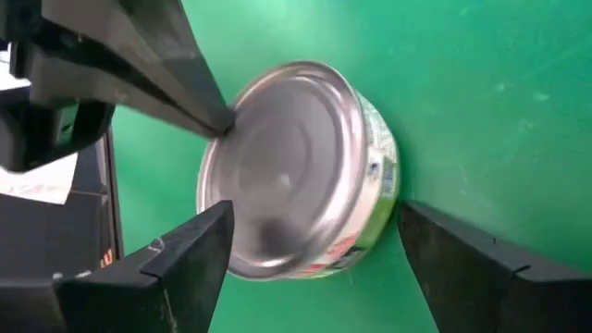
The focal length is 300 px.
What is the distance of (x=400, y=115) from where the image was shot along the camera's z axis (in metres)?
0.128

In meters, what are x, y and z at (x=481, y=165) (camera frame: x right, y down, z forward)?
(0.065, 0.000, 0.105)

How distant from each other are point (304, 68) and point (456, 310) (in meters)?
0.095

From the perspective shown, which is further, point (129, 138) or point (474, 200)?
point (129, 138)

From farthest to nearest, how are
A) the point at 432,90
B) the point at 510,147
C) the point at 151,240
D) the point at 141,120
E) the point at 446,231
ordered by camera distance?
the point at 141,120
the point at 151,240
the point at 432,90
the point at 510,147
the point at 446,231

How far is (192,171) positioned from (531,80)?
193 millimetres

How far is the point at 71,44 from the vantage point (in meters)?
0.131

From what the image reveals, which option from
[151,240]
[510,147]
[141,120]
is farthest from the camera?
[141,120]

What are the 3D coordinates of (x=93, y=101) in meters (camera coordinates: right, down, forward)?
(-0.103, -0.033, 0.153)

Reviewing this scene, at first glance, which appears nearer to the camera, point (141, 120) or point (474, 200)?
point (474, 200)

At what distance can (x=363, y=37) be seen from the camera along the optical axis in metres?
0.150

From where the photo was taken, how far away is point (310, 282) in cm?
13.5

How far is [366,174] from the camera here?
0.313 feet

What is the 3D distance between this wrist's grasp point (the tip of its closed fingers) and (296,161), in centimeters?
2.3

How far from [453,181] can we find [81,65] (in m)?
0.160

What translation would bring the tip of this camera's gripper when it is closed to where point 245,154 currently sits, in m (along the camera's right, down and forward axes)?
(-0.032, -0.023, 0.021)

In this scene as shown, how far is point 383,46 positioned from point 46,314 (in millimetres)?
148

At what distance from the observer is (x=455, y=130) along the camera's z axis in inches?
4.45

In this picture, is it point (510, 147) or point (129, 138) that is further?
point (129, 138)

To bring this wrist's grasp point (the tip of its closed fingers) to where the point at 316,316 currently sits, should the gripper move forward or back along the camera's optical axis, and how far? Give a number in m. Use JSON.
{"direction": "forward", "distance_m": 0.020}

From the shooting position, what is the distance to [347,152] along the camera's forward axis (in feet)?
0.320

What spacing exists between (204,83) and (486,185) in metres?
0.125

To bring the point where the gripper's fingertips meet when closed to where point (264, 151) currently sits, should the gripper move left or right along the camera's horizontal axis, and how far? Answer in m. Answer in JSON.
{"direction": "left", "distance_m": 0.023}

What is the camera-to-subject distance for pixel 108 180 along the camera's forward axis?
296mm

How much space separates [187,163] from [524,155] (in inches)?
7.76

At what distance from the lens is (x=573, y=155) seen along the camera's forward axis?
90 mm

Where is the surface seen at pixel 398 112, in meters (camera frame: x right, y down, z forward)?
(0.044, -0.023, 0.129)
